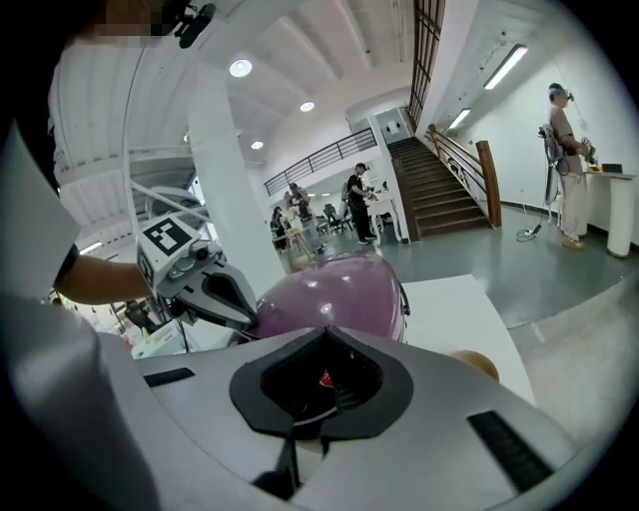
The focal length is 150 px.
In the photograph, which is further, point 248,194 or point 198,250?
point 248,194

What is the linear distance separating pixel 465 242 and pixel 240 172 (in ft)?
8.370

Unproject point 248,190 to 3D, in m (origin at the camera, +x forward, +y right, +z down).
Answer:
(0.861, -0.507, -0.413)

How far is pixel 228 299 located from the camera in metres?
0.194

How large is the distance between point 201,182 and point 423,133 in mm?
5502

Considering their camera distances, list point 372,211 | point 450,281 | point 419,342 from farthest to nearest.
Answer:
point 372,211 > point 450,281 > point 419,342

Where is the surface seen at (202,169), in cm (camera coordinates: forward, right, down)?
(69.8, -77.0, -52.6)

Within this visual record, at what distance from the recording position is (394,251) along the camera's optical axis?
2.198 m

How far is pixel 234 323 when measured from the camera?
0.164m

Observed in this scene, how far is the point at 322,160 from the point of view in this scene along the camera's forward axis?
238.71 inches

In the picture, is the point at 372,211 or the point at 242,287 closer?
the point at 242,287

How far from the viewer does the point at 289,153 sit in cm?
632.7

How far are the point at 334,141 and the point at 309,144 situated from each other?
47.32 inches

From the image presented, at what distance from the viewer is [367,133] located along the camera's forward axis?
17.124ft

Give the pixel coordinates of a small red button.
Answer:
(324, 379)

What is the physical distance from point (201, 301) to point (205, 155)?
1.014m

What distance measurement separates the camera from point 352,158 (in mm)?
5501

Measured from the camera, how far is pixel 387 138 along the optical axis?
225.86 inches
